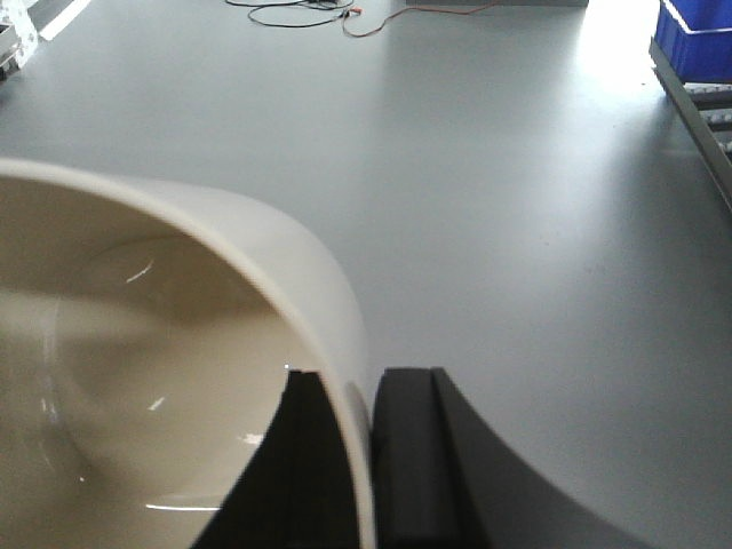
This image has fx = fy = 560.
What is the direct line distance between the white bin at (137, 378) and point (112, 69)? A rough figure will do.
Answer: 256 centimetres
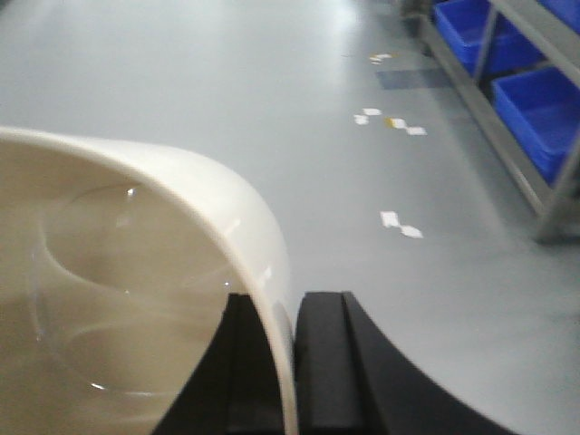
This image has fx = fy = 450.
What is the direct line distance between point (72, 237) and the cream-white glossy plastic bin at (213, 195)? A rough figure will do.
Answer: 9 centimetres
